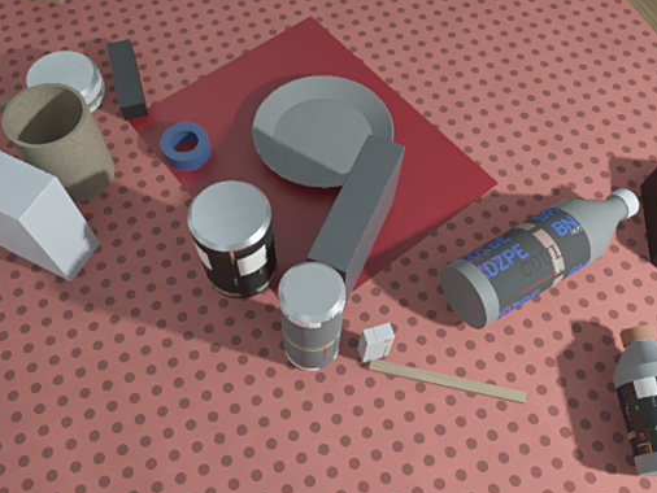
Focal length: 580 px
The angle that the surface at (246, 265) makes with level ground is 90 degrees.
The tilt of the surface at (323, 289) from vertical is 90 degrees.
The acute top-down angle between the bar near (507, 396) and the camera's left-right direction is 12 degrees.
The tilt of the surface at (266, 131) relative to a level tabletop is 31 degrees.
